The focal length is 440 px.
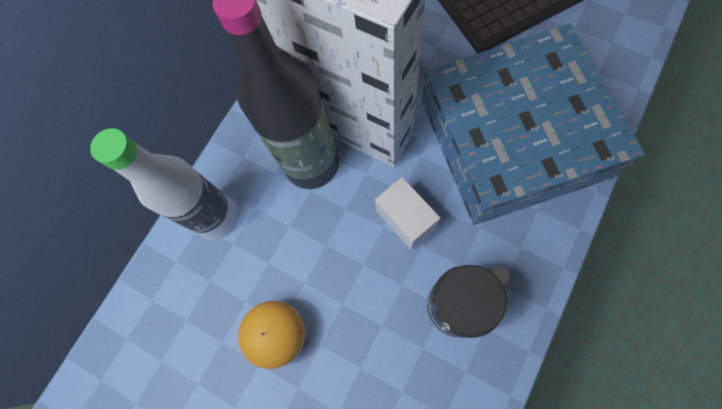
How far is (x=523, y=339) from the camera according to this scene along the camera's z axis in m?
0.514

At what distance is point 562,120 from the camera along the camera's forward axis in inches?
19.88

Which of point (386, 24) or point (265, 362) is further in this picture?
point (265, 362)

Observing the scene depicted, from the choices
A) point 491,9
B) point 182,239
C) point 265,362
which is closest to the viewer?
point 265,362

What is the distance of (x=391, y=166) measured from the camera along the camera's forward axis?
0.587 metres

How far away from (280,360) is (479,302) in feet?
0.718

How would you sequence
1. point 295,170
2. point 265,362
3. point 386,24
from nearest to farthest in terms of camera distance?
point 386,24 → point 265,362 → point 295,170

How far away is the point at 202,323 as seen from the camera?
1.791ft

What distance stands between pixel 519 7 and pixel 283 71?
0.418m

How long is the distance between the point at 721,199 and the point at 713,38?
580mm

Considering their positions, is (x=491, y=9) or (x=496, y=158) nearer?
(x=496, y=158)

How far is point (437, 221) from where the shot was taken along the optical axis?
20.21 inches

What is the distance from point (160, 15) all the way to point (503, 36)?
0.581 meters

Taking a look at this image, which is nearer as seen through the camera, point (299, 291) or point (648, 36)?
point (299, 291)

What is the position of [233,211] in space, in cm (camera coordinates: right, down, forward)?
(-16.2, 0.9, 56.5)

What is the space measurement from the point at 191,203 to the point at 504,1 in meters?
0.504

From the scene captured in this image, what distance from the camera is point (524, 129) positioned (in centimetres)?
50.5

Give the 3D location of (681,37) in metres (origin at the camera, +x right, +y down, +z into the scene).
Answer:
(1.100, -0.574, 1.518)

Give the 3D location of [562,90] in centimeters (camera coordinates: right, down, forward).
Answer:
(23.5, -13.2, 51.6)

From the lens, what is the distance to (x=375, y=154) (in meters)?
0.577

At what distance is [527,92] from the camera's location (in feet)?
1.700

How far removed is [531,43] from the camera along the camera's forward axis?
537mm

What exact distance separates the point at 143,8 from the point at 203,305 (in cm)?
51.7
